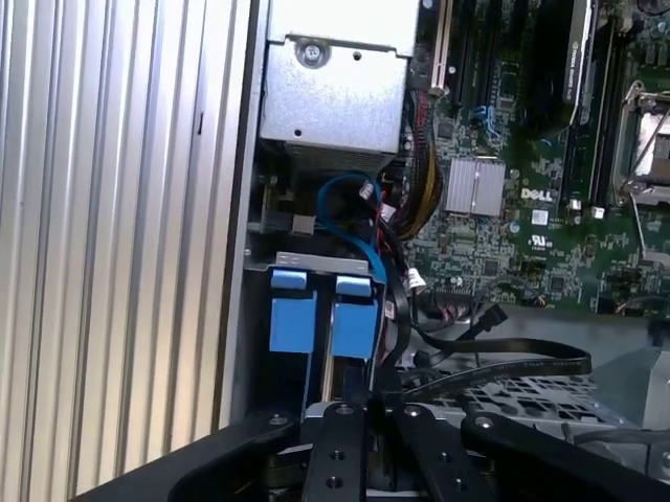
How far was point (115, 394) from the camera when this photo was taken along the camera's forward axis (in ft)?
1.155

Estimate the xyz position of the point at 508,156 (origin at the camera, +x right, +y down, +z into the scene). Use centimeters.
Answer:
(13.9, -8.0, 33.1)

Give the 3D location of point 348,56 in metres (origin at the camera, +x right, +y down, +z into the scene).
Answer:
(0.006, -0.088, 0.183)

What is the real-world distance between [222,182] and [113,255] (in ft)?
0.364

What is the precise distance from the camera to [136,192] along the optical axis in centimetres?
34.5

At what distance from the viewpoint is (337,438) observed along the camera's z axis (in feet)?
0.323

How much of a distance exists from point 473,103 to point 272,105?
20.7cm

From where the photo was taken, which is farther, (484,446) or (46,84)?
(46,84)

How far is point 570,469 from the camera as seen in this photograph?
0.280ft

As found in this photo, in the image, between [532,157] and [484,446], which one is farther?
[532,157]

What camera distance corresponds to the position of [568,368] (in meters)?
0.181

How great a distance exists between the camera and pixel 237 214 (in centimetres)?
18.2

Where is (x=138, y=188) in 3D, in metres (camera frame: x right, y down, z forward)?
(-0.165, -0.056, 0.345)

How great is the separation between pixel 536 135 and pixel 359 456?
0.276m

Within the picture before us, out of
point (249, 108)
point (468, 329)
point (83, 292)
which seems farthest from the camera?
point (83, 292)

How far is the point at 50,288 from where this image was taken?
1.134 ft

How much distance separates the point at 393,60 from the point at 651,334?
1.129 ft

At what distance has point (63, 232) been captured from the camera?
34.4 cm

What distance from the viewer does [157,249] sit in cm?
34.8

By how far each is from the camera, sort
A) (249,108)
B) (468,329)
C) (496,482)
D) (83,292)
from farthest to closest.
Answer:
(83,292) > (468,329) > (249,108) > (496,482)

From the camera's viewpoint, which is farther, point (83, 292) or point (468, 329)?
point (83, 292)

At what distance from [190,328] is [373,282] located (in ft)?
0.707

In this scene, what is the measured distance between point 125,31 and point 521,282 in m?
0.387
